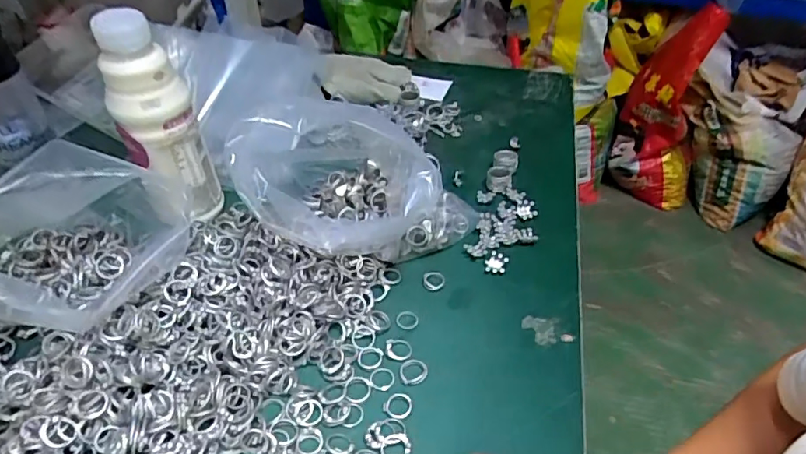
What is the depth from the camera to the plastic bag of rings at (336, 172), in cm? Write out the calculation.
Edge pixels: (230, 183), (477, 214)
Physical span across the line of sight ≈ 22.7 cm
Span in pixels = √((477 − 230)² + (214 − 183)²) = 249 px
Focal length ≈ 540 px
Depth = focal length × physical span ÷ span in pixels = 540 × 22.7 ÷ 249 = 49.2 cm
